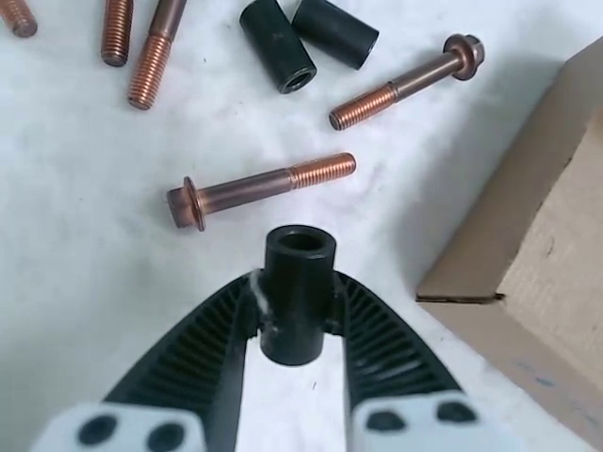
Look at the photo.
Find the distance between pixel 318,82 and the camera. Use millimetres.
186 millimetres
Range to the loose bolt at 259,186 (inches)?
6 inches
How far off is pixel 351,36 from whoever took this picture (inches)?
7 inches
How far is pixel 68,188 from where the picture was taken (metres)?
0.16 metres
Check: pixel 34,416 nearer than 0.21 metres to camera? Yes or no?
Yes
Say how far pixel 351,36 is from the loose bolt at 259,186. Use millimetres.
72 millimetres
